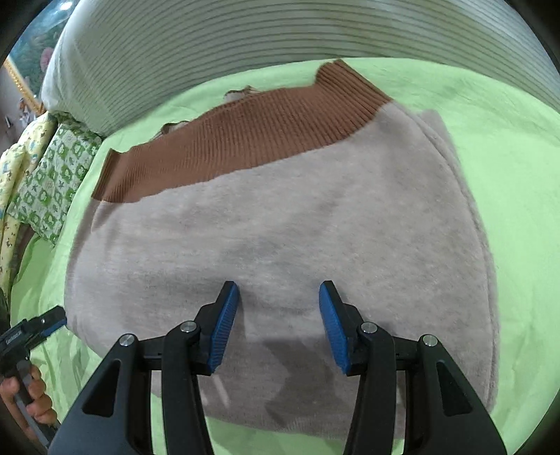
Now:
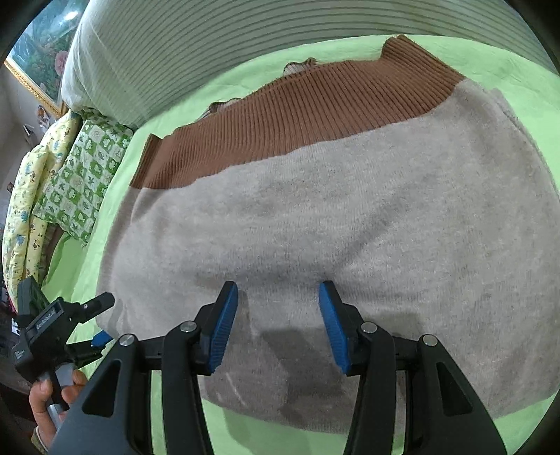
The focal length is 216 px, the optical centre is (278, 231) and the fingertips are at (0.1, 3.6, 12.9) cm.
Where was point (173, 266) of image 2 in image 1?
[126, 274]
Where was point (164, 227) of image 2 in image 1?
[116, 238]
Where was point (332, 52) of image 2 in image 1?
[270, 79]
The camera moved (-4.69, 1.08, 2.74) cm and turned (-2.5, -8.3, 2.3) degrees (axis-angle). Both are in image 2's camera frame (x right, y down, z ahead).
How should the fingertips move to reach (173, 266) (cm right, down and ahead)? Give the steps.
In image 1: (126, 274)
Lens distortion: too large to triangulate
Depth by eye ≈ 16.6 cm
Right of the camera ≈ -8.9 cm
Down from the camera ≈ 2.9 cm
Offset = (right, down, depth) - fingertips = (-8.9, 2.9, 16.6) - (0.1, 3.6, 12.9) = (-9.0, -0.7, 3.7) cm
Is that point where the fingertips would close? no
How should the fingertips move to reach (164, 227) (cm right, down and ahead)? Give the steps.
In image 1: (116, 238)
Lens distortion: too large to triangulate
Depth by eye ≈ 19.4 cm
Right of the camera ≈ -11.3 cm
Down from the camera ≈ -0.4 cm
Offset = (right, down, depth) - fingertips = (-11.3, -0.4, 19.4) - (0.1, 3.6, 12.9) = (-11.4, -4.0, 6.5) cm
Is that point where the fingertips would close? no
